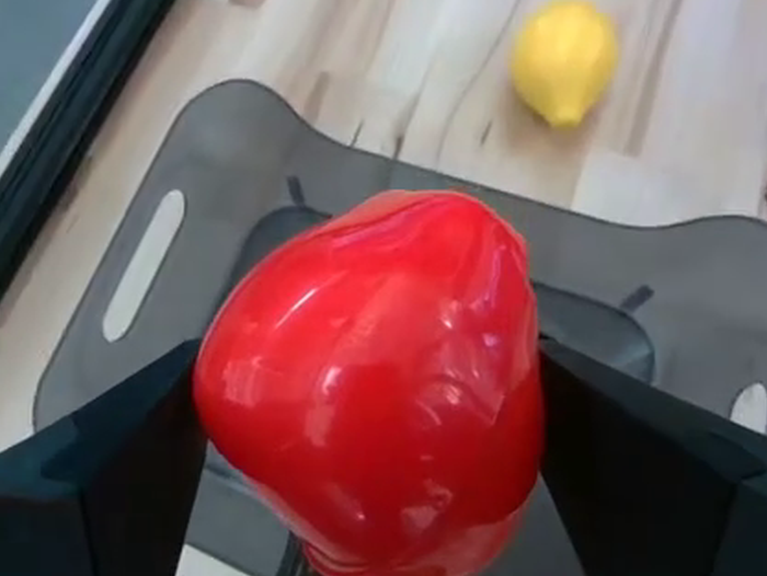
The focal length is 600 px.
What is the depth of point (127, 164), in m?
0.296
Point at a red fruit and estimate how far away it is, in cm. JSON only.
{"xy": [368, 396], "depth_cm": 7.2}
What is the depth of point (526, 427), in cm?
8.2
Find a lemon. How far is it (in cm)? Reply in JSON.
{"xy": [565, 54], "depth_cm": 23.9}
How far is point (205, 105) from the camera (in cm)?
20.2
